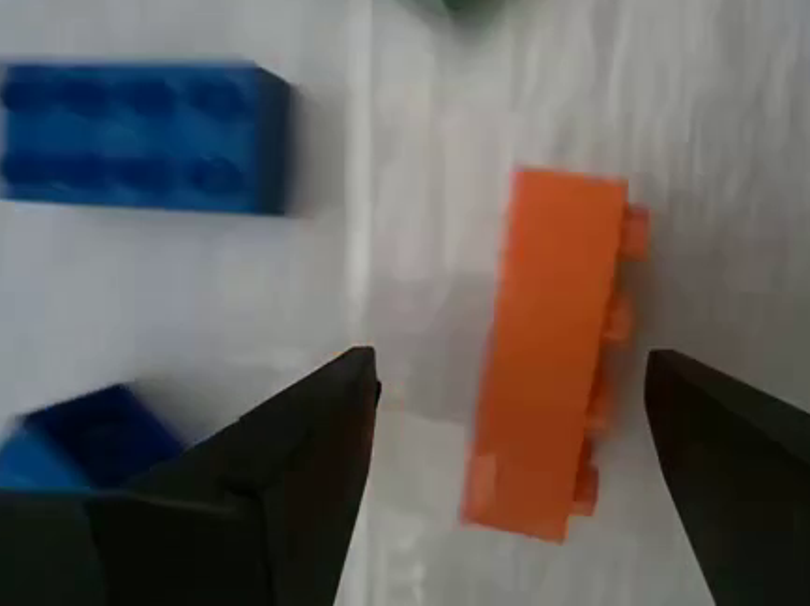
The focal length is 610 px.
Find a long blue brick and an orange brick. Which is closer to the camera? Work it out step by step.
Long blue brick: pixel (135, 135), depth: about 13.2 cm
Orange brick: pixel (556, 363), depth: about 10.1 cm
Compare the depths: 10.1 < 13.2
Answer: orange brick
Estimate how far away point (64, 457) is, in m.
0.12
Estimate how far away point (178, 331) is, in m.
0.16
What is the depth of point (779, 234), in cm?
12.8
